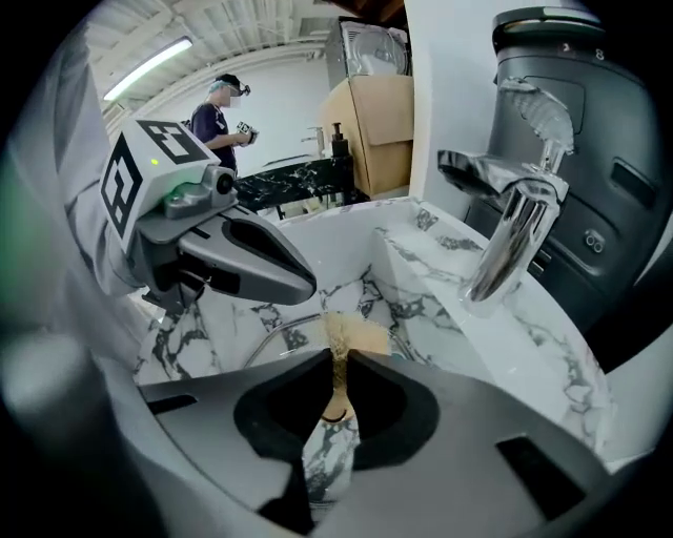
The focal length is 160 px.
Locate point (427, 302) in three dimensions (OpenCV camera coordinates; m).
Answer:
(0.111, 0.038, 0.184)

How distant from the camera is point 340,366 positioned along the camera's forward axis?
102mm

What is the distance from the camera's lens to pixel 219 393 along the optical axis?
4.2 cm

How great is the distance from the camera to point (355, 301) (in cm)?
32.9

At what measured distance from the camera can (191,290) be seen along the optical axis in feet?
0.36

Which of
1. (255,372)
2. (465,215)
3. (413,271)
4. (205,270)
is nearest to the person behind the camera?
(255,372)

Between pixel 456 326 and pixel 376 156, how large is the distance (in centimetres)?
64.6

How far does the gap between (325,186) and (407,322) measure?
2.044 ft

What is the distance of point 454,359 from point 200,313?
0.35 m

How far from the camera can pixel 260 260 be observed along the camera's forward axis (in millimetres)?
108

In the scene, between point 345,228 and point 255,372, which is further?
point 345,228

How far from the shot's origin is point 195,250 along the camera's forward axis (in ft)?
0.25

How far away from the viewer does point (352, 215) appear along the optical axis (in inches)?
10.17

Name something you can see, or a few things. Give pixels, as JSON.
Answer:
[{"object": "tan scrub sponge", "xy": [352, 336]}, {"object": "chrome faucet", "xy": [516, 243]}]

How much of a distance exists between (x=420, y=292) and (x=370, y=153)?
581mm

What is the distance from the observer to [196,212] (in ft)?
0.29

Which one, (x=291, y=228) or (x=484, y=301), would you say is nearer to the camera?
(x=484, y=301)

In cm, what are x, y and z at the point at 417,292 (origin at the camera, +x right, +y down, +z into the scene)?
(10.6, 2.7, 20.0)
